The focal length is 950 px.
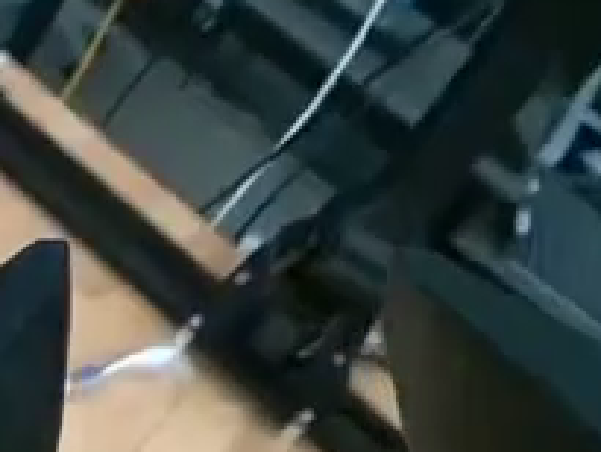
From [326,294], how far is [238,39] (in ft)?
1.739

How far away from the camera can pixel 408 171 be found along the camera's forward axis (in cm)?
68.2

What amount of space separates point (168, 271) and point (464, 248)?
0.465 metres

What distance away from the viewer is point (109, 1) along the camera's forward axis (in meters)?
2.748

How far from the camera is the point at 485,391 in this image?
8.7 centimetres

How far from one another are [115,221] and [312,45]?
0.435 m

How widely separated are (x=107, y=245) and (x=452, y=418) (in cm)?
70.7

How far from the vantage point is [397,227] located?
69.6 cm

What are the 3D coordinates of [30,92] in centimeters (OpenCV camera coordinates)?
(-26.6, -13.0, 90.2)

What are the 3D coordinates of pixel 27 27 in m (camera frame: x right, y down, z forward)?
(-0.720, -0.521, 2.401)

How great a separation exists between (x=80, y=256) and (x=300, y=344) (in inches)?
7.36

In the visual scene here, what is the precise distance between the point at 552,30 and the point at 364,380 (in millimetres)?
369

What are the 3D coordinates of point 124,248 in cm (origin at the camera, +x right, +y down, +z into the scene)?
(-14.8, 1.8, 78.5)

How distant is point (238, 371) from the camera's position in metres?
0.750

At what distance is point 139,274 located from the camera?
77.4 cm

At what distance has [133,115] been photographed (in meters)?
3.060

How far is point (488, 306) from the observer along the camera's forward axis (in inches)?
3.64

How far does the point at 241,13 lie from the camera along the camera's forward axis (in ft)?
3.793
